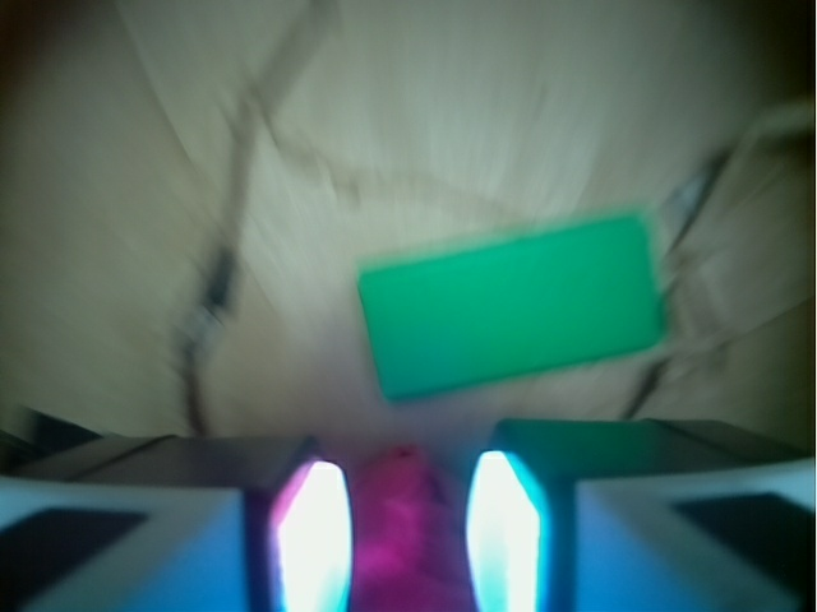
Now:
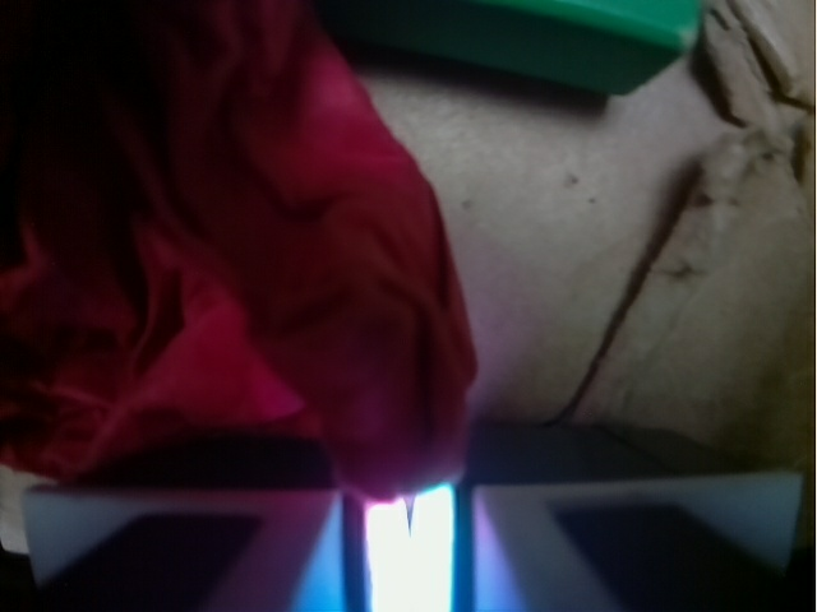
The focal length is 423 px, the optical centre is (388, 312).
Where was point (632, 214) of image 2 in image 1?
[611, 386]
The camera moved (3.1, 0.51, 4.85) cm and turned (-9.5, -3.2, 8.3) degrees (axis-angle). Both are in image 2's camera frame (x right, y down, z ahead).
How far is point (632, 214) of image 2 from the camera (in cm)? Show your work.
Same point in image 1: (611, 386)
Lens distortion: small
Corrected for the turn = (611, 386) rotated by (9.5, 3.2, -8.3) degrees = (643, 281)
Parallax in y = 281 − 214 = 67 px
Pixels from centre = 281 − 312 = -31 px
Depth = (focal length × move down − pixels from centre × move ahead) ÷ parallax = (423 × 0.51 − (-31) × 4.85) ÷ 67 = (215.73 − (-150.35)) ÷ 67 = 366.08 ÷ 67 = 5.5 cm
